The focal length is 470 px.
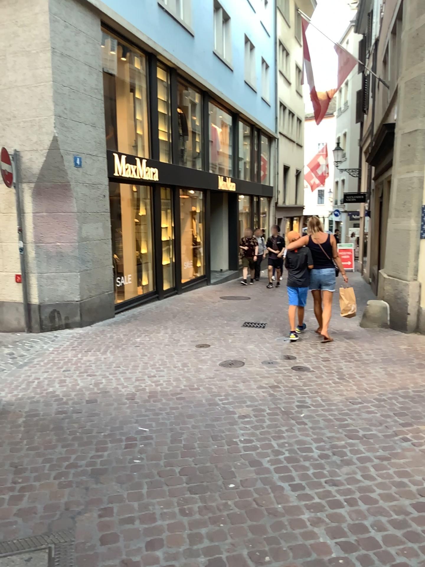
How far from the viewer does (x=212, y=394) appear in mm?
4105

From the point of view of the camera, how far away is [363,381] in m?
4.41

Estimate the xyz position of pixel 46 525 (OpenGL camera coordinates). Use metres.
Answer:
(-0.79, -1.19, -2.25)

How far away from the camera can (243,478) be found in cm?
266

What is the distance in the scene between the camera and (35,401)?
3.97m

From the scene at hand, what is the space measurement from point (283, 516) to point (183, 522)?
19.1 inches

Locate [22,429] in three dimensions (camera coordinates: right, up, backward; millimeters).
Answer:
(-1363, -1096, -3381)

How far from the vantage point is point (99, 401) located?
12.9 ft

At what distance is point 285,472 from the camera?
273 centimetres

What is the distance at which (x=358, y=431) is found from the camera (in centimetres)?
328

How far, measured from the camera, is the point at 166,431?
3.31 m

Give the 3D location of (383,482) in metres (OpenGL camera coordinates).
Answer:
(0.95, -1.14, -2.60)

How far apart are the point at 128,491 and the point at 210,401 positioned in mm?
1483

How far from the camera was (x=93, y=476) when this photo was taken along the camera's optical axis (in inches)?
106

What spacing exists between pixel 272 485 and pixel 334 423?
3.38ft
